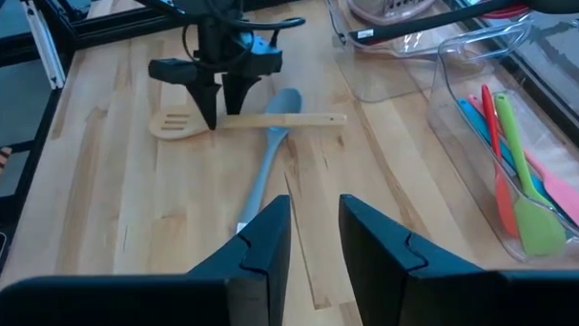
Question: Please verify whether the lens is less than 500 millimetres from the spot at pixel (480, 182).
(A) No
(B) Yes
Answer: B

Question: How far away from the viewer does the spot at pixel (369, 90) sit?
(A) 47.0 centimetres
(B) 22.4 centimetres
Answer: A

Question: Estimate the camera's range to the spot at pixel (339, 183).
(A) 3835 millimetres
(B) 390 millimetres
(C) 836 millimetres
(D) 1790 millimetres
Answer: B

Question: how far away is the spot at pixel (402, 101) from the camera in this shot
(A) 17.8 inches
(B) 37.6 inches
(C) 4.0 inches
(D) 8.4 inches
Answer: A

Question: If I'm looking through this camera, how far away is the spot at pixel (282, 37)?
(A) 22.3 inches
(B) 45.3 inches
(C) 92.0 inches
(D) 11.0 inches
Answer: A

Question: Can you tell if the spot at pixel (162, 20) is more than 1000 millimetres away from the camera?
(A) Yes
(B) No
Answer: B

